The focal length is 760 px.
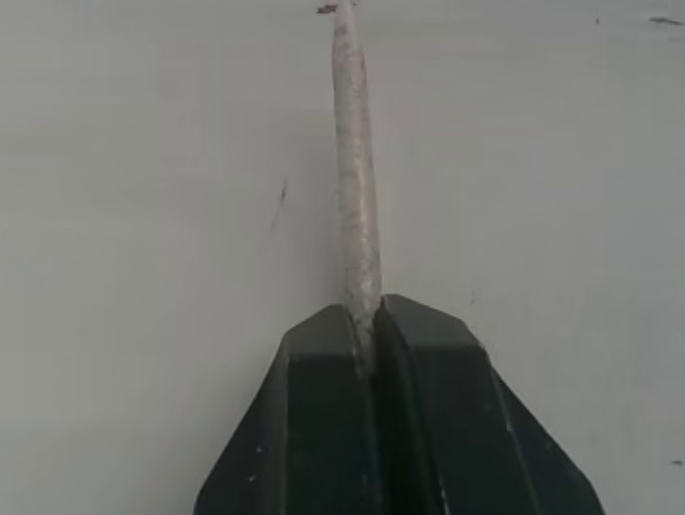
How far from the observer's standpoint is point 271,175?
12.1 cm

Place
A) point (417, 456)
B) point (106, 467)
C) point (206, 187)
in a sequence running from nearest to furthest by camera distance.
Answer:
point (417, 456)
point (106, 467)
point (206, 187)

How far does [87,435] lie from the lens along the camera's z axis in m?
0.098

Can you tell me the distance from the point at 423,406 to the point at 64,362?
0.189ft

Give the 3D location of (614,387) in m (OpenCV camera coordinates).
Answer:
(0.037, 0.017, 0.103)

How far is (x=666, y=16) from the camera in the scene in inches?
5.91

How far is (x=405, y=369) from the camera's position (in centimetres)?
7.5

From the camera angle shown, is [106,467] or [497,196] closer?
[106,467]

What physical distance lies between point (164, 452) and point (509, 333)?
4.9cm

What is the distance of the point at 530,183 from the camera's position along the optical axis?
0.123 metres

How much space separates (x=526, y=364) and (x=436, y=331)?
28 mm

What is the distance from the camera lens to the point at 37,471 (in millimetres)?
95

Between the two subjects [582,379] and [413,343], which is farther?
[582,379]

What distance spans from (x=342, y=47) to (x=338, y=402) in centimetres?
7.7

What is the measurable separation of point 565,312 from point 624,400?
0.014 m

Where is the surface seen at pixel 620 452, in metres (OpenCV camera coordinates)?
(0.035, 0.025, 0.098)

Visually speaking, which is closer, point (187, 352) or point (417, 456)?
point (417, 456)

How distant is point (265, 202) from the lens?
118mm

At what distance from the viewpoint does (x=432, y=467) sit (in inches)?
2.51

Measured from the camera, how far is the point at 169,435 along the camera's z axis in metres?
0.097

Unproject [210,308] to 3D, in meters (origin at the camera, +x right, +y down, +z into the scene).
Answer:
(-0.019, 0.007, 0.108)

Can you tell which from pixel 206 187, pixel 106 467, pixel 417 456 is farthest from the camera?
pixel 206 187

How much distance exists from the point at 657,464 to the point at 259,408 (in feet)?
0.175
